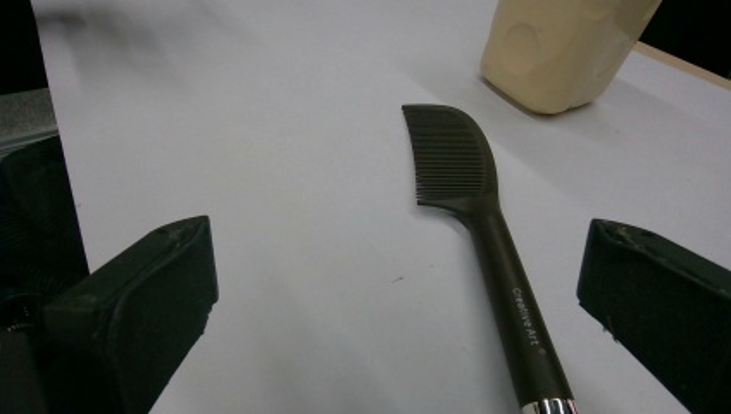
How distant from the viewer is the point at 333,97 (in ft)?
0.936

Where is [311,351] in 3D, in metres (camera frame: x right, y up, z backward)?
(-0.022, -0.060, -0.155)

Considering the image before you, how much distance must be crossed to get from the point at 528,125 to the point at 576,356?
0.573 ft

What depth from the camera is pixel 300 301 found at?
0.169m

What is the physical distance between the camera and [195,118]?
0.255m

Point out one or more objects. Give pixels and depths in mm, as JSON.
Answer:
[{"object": "white table", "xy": [259, 156], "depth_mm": 234}, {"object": "black comb", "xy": [478, 225], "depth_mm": 192}]

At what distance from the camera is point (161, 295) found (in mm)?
65

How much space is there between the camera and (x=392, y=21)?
0.393 meters

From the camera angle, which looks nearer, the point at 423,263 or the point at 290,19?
the point at 423,263

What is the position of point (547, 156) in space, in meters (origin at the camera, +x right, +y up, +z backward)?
(0.124, 0.034, -0.254)

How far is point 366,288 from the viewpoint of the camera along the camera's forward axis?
0.176 metres

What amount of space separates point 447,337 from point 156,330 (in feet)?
0.418

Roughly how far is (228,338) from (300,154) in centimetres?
12.1

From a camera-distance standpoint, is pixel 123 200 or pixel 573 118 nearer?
pixel 123 200

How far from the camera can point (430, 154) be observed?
241 mm

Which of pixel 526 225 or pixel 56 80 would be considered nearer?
pixel 526 225

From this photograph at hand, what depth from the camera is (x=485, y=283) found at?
182 mm
